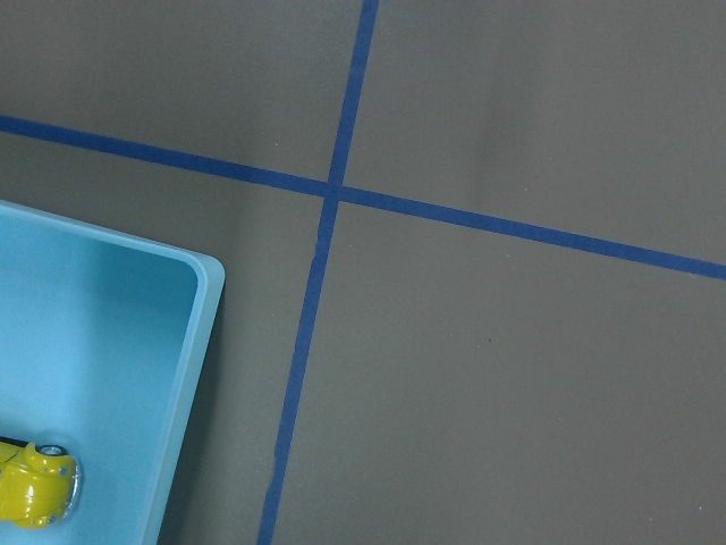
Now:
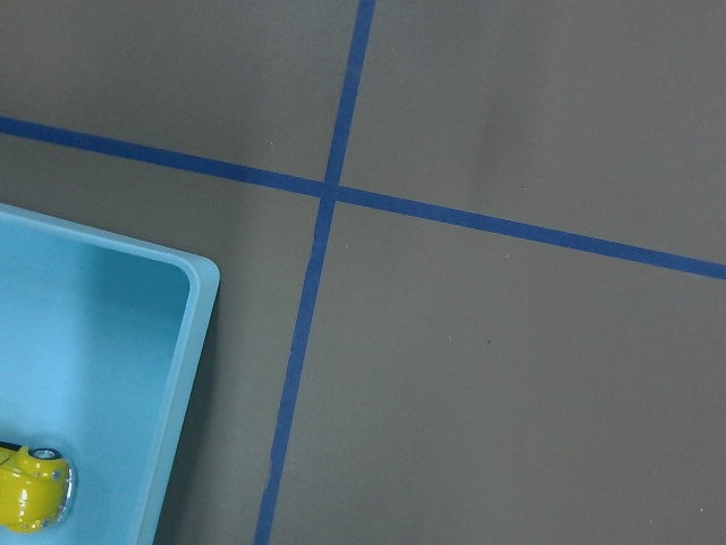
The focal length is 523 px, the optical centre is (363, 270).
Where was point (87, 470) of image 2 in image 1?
[93, 467]
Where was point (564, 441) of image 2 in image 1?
[565, 439]
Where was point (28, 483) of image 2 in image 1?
[35, 478]
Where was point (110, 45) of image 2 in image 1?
[118, 48]
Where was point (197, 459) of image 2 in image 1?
[202, 456]
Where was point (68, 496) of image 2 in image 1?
[74, 493]
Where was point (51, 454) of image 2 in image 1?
[57, 451]
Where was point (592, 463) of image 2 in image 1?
[593, 461]
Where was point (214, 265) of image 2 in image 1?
[220, 263]
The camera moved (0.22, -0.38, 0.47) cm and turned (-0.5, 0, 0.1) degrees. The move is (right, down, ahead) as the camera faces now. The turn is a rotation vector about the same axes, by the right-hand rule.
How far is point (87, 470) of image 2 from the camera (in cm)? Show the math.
Same point in image 1: (93, 467)
Lens distortion: small
Corrected for the turn = (93, 467) rotated by (0.5, 0, -0.1) degrees = (94, 462)
Shift in y = 462 − 470 = -8 px, too small to triangulate
Depth ≈ 35.1 cm
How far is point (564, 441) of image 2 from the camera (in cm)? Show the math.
Same point in image 1: (565, 439)
Lens distortion: small
Corrected for the turn = (565, 439) rotated by (0.5, 0, -0.1) degrees = (565, 434)
Shift in y = 434 − 441 = -7 px, too small to triangulate
Depth ≈ 37.7 cm
